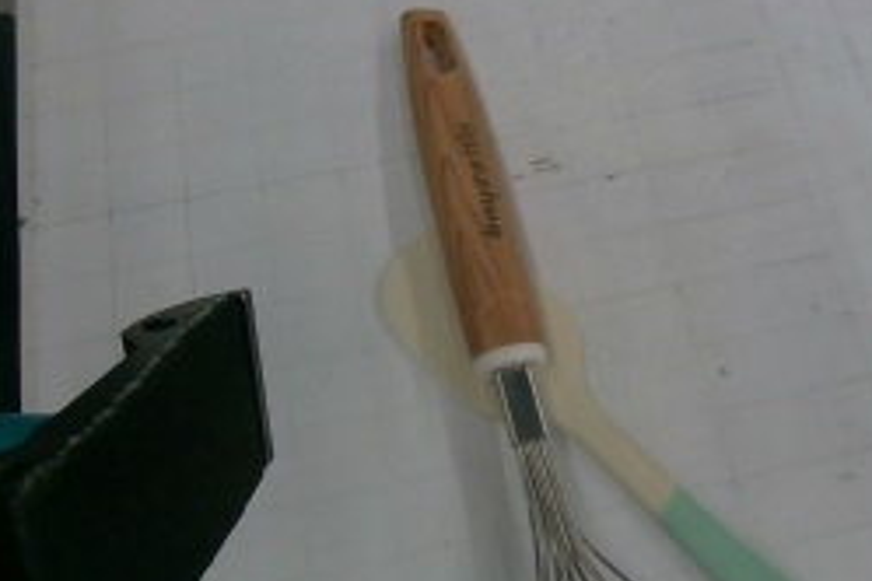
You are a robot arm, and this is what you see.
The whisk handle at column 474, row 204 is roughly 23 mm across.
The depth of the whisk handle at column 474, row 204 is 213 mm.
